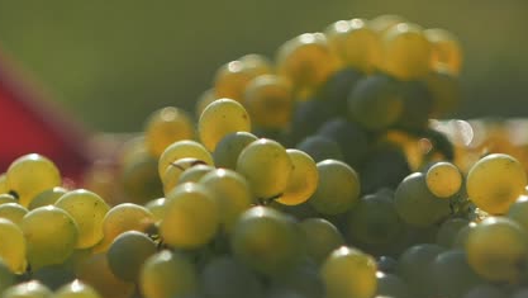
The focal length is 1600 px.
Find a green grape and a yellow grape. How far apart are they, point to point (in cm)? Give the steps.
Green grape: at (266, 241), depth ≈ 31.6 cm
Yellow grape: at (189, 217), depth ≈ 31.9 cm
Gap across the image ≈ 1.6 cm
Depth gap = 31.9 - 31.6 = 0.3 cm
Distance = √(gap across the image² + depth gap²) = √(1.6² + 0.3²) = 1.6 cm
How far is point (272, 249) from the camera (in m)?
0.32
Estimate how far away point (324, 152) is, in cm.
39.8
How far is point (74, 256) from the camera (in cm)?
36.3
